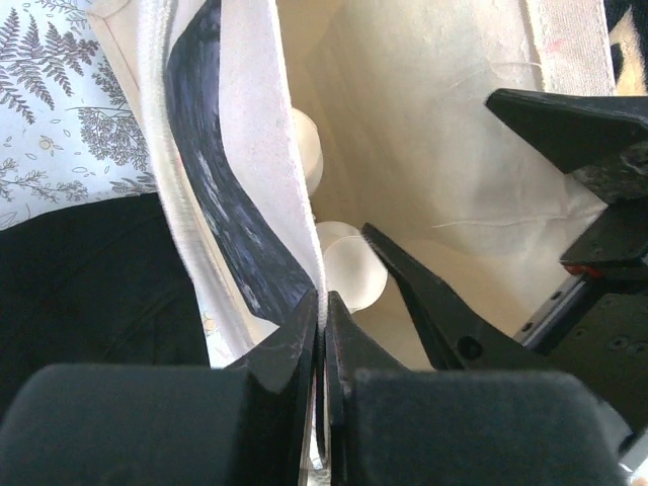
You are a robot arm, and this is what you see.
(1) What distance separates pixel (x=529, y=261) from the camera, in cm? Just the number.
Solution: 21.9
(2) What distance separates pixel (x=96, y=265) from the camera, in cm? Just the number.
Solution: 31.8
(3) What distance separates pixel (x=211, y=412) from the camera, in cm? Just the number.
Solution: 3.2
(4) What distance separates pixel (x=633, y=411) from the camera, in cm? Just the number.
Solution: 9.3
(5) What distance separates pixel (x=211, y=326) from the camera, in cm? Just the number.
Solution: 36.6
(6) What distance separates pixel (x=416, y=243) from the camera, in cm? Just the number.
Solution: 27.5
